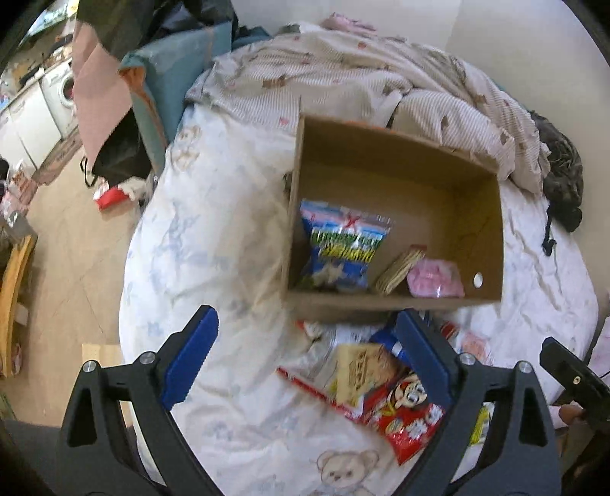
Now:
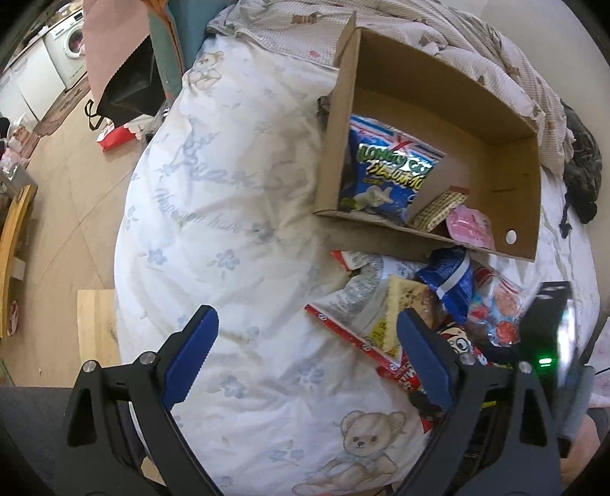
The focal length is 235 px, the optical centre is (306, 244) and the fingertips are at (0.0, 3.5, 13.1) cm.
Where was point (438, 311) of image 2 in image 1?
[397, 363]
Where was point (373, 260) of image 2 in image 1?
[327, 330]
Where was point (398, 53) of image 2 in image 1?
[343, 133]
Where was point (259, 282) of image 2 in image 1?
[239, 350]
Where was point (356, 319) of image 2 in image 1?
[317, 378]
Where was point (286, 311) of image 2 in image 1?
[263, 372]
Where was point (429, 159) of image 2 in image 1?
[379, 231]
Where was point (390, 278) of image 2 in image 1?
[339, 347]
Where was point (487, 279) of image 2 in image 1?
[453, 332]
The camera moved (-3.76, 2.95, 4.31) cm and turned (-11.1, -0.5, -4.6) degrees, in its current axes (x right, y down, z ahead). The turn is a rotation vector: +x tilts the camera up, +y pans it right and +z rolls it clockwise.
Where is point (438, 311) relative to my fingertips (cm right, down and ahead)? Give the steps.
Match in image 1: (397, 363)
Lens distortion: too large to triangulate
Depth: about 19.9 cm
Right of the camera: about 13.0 cm
Down from the camera: about 6.6 cm
From the fingertips = (right, down, depth) - fingertips = (13.0, 6.6, 19.9) - (0.0, 3.5, 13.1) = (13.0, 3.1, 6.8) cm
If I closed now, would that point be between the fingertips? no
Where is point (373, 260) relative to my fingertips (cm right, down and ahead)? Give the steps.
Match in image 1: (327, 330)
Lens distortion: small
With the camera's turn undone = (327, 330) rotated by (11.1, 0.5, 4.6) degrees = (323, 283)
Parallax in x = 323 - 373 = -50 px
Pixels from centre = 323 - 306 = 17 px
Depth = (focal length * move right - pixels from centre * move ahead) / parallax = (235 * (-3.76) - 17 * 4.31) / (-50) = (-883.6 - 73.27) / (-50) = -956.87 / (-50) = 19.1 cm
Right of the camera: about 5.6 cm
Down from the camera: about 1.3 cm
From the fingertips = (right, down, depth) - fingertips = (5.6, 1.3, 19.1) - (0.0, 3.5, 13.1) = (5.6, -2.2, 6.0) cm
If I closed now, would that point be between the fingertips? no
